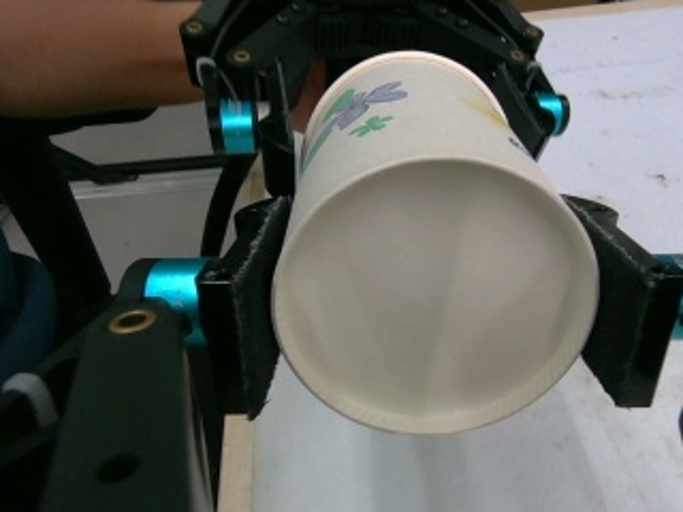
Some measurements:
What distance is the spot at [547, 419] from the camera at? Round it. Say it as you would aloud.

eighteen centimetres

How far does the camera sit from the spot at [124, 178]? Round it. Say it as you would aloud.

one hundred forty-two centimetres

I need the depth offset of the spot at [588, 139] relative to the spot at [355, 464], please. Round it. Say it as you would aloud.

fourteen centimetres

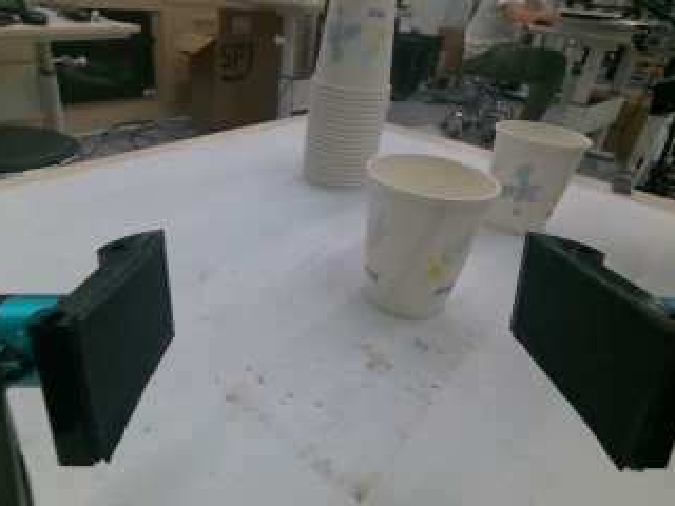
What distance is the spot at [186, 108] from the camera at? Round it. Say it as you would aloud.

two hundred sixty-one centimetres

How far does the camera sit from the spot at [121, 205]? Round it. Say it as you would aloud.

thirty-five centimetres

I need the depth offset of the spot at [142, 131] relative to the spot at [515, 184], please. Round it. Say it as you would aloud.

one hundred ninety-six centimetres

